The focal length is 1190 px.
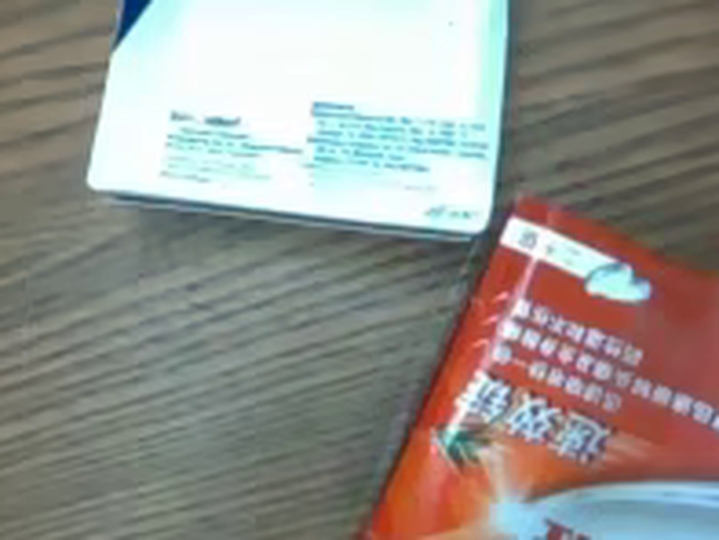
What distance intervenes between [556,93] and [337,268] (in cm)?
6.2

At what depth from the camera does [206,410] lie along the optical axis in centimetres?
27.5

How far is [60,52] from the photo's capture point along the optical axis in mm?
279

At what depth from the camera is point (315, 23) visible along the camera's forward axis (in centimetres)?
23.9

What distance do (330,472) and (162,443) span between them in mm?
39

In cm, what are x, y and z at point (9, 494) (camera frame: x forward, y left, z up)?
(27.5, 8.4, -5.4)

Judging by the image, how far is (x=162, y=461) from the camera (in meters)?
0.275

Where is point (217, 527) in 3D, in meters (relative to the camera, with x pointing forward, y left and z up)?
(0.274, 0.034, -0.060)

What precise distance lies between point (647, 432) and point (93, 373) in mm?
122

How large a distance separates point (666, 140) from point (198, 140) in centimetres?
10.4

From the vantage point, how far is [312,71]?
0.782 ft

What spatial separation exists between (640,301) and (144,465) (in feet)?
0.379

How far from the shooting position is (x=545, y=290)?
0.244 m

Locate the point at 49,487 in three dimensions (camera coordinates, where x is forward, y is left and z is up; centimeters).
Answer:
(27.5, 7.4, -5.2)

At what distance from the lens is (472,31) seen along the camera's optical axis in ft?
0.774

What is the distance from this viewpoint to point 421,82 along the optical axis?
0.236 meters

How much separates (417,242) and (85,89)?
3.40 inches

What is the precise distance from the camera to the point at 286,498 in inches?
10.80
